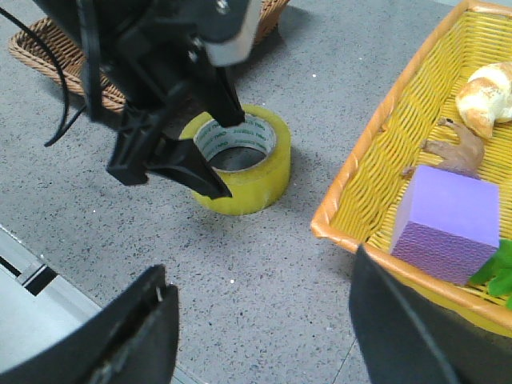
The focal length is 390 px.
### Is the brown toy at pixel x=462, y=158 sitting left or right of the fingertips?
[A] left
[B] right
[B] right

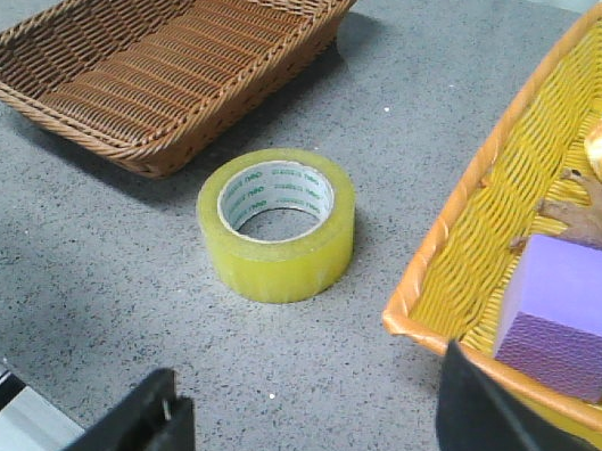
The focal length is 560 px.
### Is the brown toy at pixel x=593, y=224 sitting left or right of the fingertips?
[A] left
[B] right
[B] right

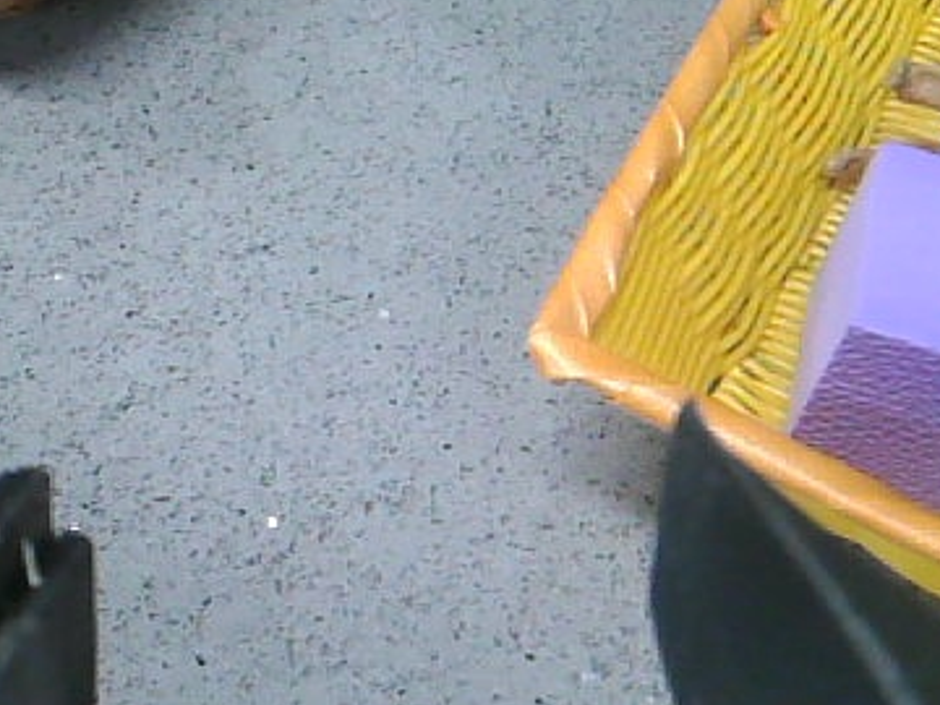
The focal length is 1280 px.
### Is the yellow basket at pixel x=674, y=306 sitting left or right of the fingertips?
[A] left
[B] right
[B] right

